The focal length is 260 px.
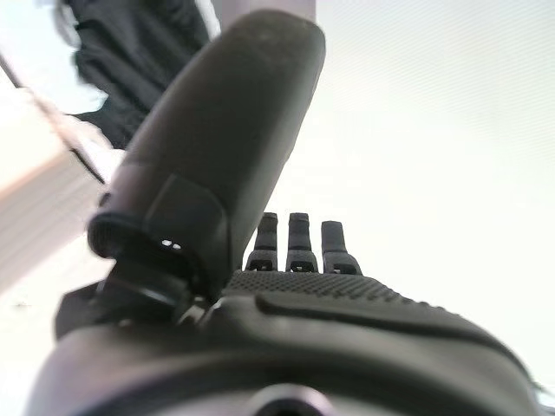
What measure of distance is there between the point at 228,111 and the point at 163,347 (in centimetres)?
5.2

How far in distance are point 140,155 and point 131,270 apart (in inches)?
0.97

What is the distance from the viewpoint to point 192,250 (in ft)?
0.171

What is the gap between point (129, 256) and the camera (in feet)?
0.182

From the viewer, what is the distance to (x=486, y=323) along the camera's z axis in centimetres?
38.4

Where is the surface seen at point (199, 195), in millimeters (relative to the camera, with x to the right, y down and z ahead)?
(-12, -2, 55)

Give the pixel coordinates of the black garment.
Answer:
[138,53]

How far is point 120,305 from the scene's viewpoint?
52 mm

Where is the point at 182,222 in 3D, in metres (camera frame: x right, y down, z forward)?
(-0.015, 0.003, 0.052)

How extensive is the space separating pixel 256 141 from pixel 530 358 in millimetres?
563

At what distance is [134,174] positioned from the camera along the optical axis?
2.18 inches

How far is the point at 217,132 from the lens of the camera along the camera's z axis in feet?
0.198

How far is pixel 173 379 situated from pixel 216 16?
0.362 meters

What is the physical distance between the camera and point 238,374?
0.152ft

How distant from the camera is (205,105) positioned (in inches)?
2.47
